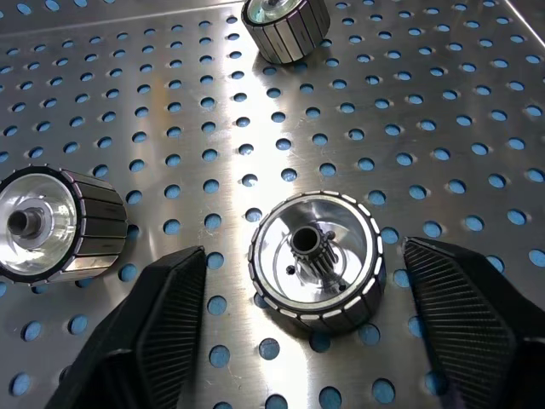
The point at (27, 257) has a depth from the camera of 98 mm.
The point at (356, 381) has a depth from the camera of 93 mm.
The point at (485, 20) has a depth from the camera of 163 mm.
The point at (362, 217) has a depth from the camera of 90 mm.
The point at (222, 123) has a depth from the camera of 142 mm.
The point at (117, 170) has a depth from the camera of 134 mm.
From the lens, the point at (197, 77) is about 157 mm away.
